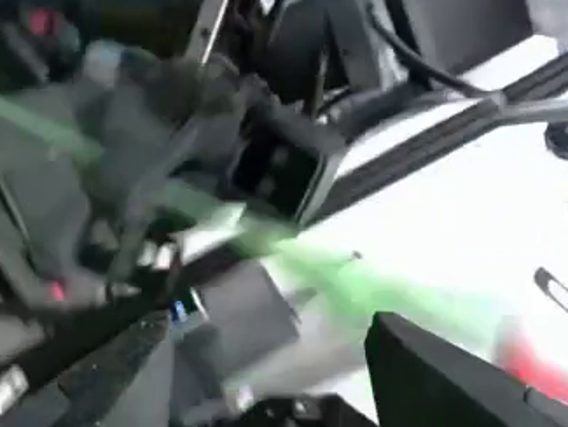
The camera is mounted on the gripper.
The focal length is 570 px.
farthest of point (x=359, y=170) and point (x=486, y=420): point (x=359, y=170)
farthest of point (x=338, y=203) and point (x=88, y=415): point (x=338, y=203)
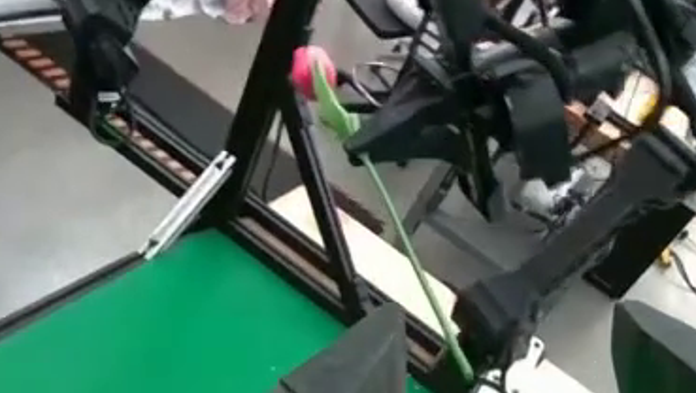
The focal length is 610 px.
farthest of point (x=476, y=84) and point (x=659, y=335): point (x=476, y=84)
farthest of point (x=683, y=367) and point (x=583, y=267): point (x=583, y=267)
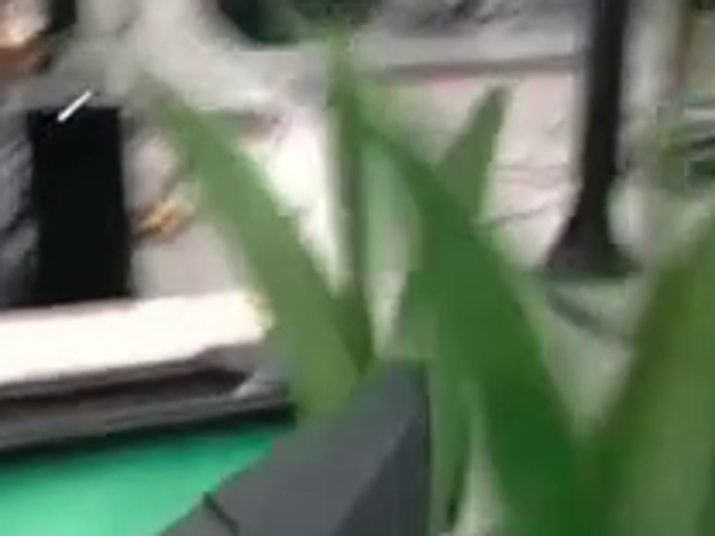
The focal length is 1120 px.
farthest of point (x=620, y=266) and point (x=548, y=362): point (x=620, y=266)
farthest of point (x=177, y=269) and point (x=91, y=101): point (x=177, y=269)
